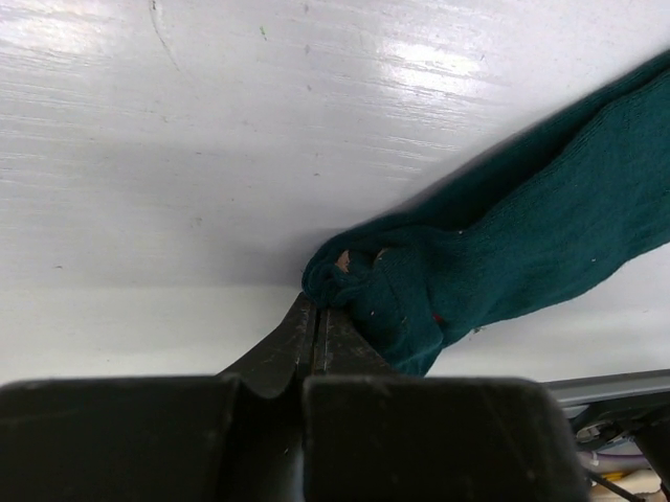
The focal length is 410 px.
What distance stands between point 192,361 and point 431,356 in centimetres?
10.0

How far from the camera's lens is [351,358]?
86 millimetres

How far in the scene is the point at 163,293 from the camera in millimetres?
141

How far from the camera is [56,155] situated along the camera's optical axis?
0.10m

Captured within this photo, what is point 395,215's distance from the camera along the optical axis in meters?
0.14

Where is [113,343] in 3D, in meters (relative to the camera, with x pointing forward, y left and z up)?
(0.154, 0.085, -0.033)

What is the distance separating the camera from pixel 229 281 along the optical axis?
0.14m

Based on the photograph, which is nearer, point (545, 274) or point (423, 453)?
point (423, 453)

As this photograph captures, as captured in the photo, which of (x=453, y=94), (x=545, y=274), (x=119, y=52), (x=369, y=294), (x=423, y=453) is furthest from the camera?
(x=545, y=274)

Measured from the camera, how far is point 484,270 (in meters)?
0.14

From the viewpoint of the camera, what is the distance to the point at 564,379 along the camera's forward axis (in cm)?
28.9

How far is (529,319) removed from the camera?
8.36 inches

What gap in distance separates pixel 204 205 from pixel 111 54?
0.144 ft

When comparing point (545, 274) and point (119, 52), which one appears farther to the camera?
point (545, 274)

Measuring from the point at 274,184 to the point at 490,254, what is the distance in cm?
7.7

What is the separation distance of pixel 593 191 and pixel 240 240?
120mm

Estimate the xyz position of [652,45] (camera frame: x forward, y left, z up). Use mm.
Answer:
(113, -87, 59)

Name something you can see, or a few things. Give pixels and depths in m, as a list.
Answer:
- dark teal-green sock [513,251]: 0.144 m
